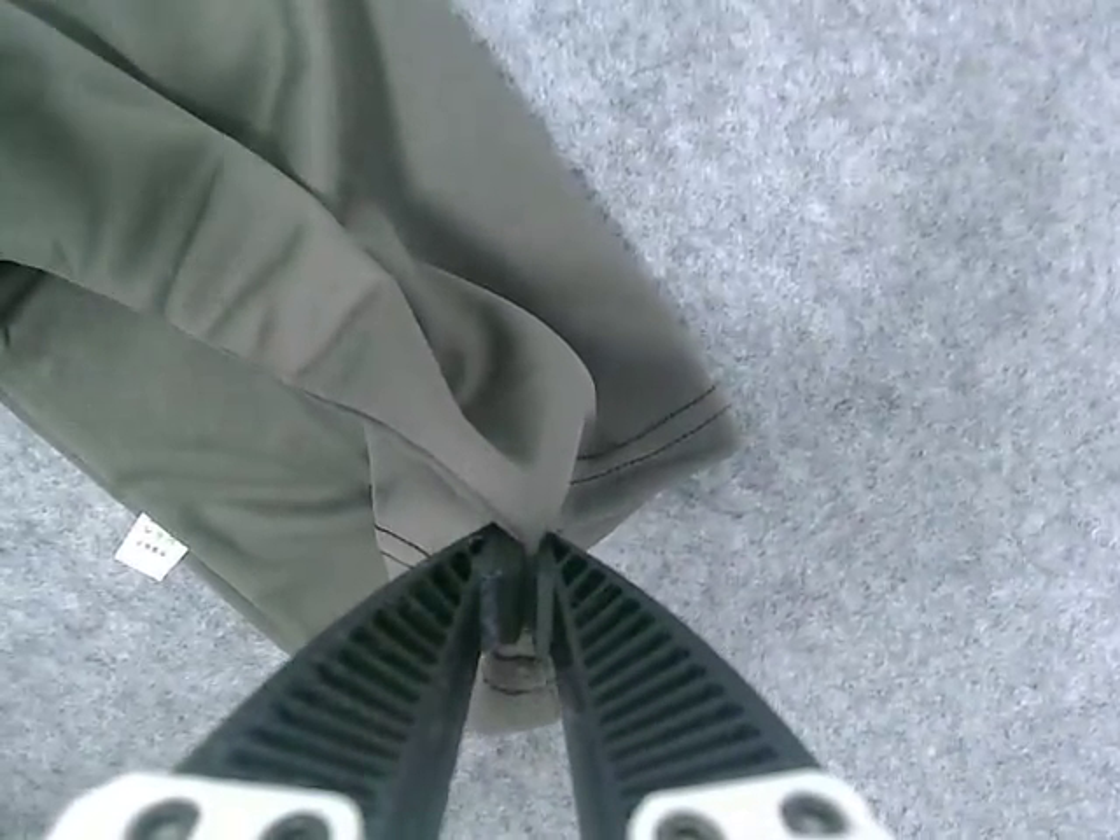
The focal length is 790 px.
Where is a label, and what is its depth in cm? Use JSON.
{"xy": [149, 545], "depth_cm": 22.6}
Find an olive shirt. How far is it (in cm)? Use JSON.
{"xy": [228, 315], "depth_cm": 19.1}
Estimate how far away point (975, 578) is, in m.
0.283
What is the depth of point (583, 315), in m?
0.213
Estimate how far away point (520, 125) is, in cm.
20.7
